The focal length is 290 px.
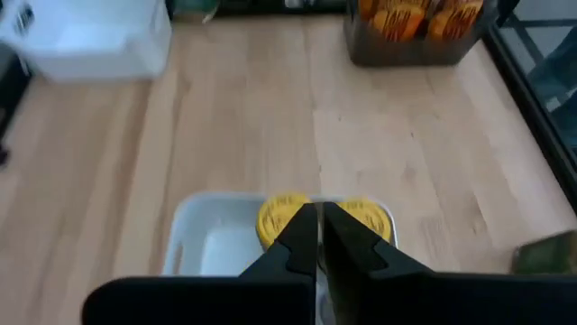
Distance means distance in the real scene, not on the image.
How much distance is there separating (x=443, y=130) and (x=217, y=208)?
1.041 ft

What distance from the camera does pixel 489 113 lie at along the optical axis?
16.41 inches

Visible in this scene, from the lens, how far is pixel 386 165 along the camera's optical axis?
14.81 inches

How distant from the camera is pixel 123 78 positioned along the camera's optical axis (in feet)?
1.442

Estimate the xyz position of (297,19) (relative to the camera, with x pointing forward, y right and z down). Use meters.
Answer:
(0.515, 0.012, -0.257)

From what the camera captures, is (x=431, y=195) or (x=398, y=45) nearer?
(x=431, y=195)

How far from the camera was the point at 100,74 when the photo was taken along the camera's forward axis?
0.429 metres

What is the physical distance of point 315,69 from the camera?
1.499 feet

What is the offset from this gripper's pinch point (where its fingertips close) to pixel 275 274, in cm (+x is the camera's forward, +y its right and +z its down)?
(-5.1, -1.4, 0.3)

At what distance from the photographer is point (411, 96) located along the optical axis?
1.416 ft

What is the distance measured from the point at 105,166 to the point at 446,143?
1.473ft

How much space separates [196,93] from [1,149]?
25.6 cm

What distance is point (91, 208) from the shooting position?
1.133 ft

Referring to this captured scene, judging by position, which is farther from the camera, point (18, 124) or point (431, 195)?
point (18, 124)

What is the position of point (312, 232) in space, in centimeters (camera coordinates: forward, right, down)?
(7.9, 0.6, 1.8)

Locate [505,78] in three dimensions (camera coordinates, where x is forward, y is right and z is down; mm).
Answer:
(443, 328, -133)

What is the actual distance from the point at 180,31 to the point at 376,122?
1.190 feet

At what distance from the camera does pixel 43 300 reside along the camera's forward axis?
0.299 m

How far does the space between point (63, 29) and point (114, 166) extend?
289 mm

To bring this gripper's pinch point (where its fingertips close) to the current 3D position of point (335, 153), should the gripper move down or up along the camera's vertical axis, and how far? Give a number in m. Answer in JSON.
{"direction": "up", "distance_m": 0.034}

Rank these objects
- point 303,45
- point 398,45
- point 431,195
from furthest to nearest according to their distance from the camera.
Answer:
1. point 303,45
2. point 398,45
3. point 431,195

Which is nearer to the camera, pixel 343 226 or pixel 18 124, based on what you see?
pixel 343 226

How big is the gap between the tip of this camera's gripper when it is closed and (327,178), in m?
0.261

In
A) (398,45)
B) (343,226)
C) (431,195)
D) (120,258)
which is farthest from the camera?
(398,45)

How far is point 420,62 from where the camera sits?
0.450m

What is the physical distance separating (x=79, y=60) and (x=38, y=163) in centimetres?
15.0

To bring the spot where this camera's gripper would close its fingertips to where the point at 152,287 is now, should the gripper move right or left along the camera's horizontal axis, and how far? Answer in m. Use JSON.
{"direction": "left", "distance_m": 0.027}
